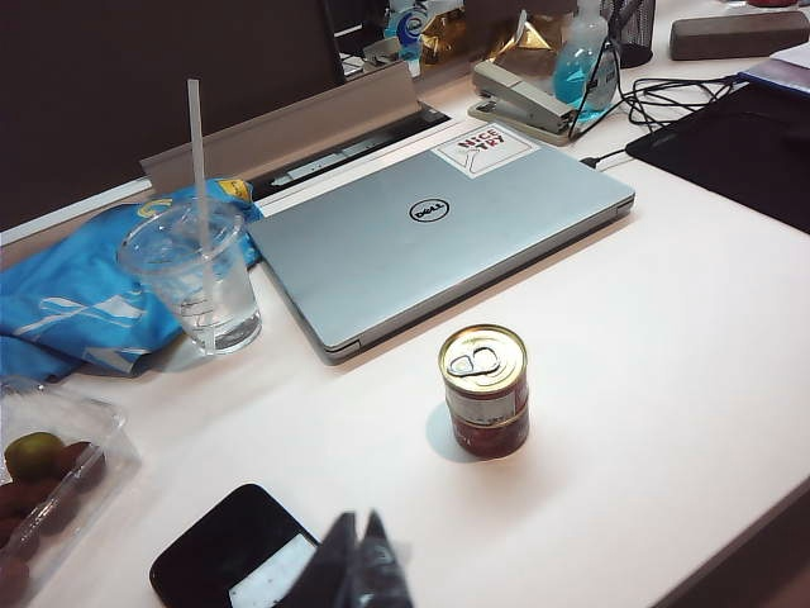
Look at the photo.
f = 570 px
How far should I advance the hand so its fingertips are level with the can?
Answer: about 22.6cm
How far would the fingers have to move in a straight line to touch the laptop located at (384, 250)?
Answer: about 44.7cm
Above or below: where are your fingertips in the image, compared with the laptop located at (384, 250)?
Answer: below
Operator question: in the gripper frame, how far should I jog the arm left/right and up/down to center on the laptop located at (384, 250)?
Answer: left 2.4cm, down 13.4cm
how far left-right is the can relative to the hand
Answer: right 4.8cm
